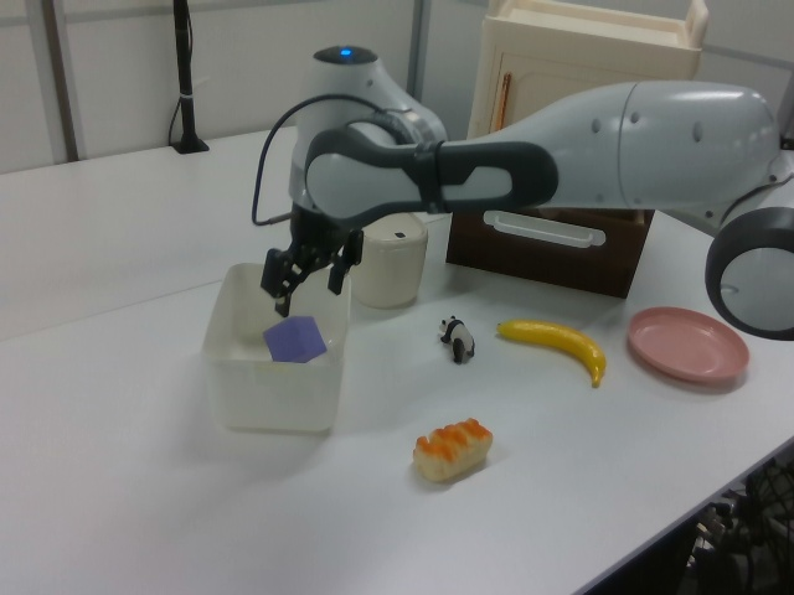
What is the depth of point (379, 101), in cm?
78.8
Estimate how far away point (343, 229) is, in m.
0.915
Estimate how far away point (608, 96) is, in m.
0.644
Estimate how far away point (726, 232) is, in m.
0.583
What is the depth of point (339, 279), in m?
1.024
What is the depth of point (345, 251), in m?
1.023
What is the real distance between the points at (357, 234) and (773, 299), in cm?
54.9
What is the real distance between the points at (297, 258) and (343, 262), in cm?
8.0
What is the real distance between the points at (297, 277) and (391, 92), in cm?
27.2
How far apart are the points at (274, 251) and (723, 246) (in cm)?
52.3
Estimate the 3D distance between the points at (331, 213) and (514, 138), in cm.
19.6
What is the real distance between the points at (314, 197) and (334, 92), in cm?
12.5
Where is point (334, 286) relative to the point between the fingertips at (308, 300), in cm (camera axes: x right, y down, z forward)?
3.3, -1.9, 2.2
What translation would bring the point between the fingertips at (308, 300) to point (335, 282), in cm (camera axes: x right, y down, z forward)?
3.5, -2.5, 1.6
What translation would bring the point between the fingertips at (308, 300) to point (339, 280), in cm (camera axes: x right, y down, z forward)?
4.1, -2.7, 0.9
